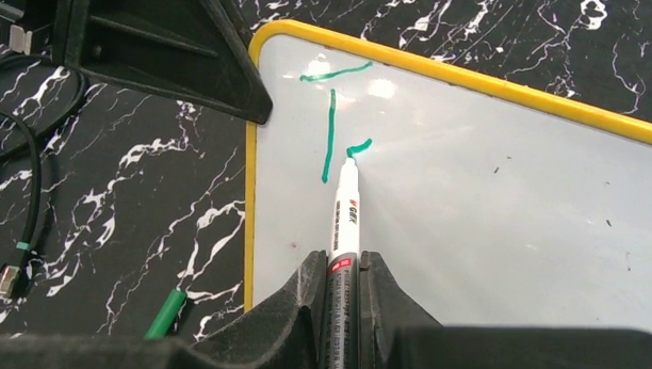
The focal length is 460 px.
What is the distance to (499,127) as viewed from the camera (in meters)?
0.164

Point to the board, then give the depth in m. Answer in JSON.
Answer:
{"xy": [553, 225], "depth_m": 0.169}

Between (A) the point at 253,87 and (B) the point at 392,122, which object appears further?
(A) the point at 253,87

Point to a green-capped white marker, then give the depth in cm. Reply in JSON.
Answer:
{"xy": [344, 225], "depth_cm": 15.8}

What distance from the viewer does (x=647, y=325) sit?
6.59 inches

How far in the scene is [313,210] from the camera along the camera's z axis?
22.7 centimetres

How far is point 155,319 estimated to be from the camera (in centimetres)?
34.4

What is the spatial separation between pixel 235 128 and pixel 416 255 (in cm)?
26.6

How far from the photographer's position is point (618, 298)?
169 mm

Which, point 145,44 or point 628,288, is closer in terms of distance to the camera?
point 628,288

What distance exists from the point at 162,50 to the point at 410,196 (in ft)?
0.391

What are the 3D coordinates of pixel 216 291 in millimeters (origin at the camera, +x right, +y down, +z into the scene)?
(-83, 82, 358)

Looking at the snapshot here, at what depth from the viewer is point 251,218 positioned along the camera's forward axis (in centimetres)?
25.1

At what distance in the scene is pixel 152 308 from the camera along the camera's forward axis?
1.186 feet

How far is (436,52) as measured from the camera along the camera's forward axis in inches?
16.87

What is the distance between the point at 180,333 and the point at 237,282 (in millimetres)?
55

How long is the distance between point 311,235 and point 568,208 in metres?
0.122

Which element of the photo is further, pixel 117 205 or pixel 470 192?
pixel 117 205

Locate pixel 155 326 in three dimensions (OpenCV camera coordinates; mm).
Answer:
(-123, 103, 341)
